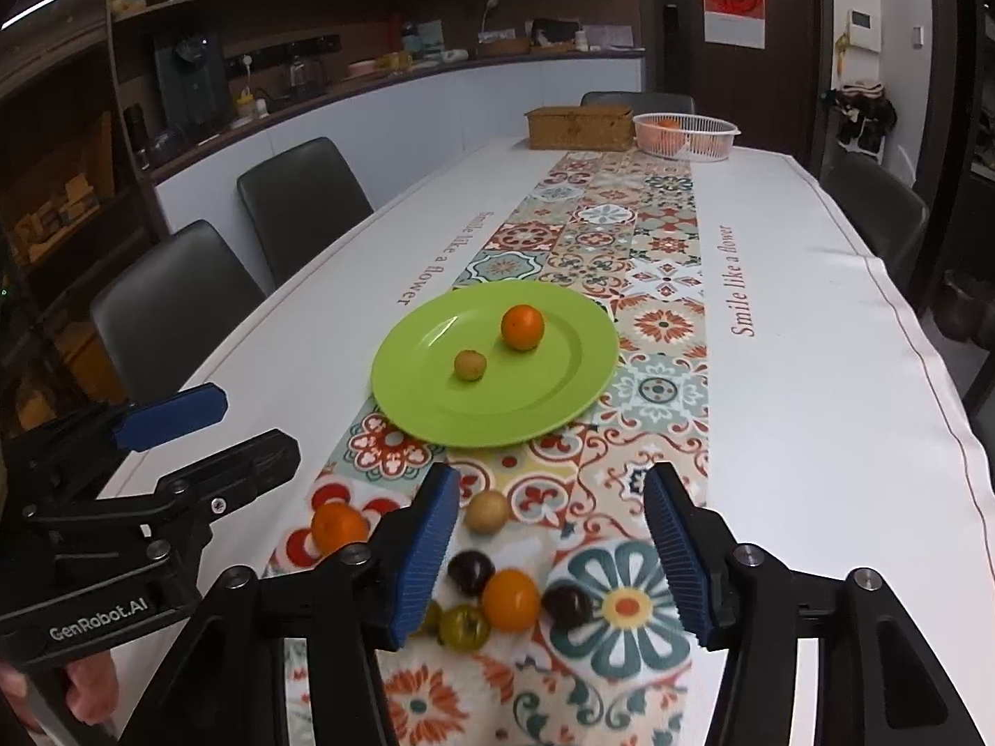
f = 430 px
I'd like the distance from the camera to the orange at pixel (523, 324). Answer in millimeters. That's 379 millimeters.
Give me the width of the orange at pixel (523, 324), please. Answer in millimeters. Probably around 39 millimeters.
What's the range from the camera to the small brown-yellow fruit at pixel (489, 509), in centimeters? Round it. Roughly 25 centimeters from the viewpoint.
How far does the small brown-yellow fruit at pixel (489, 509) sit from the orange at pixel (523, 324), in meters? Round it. Looks like 0.18 meters.
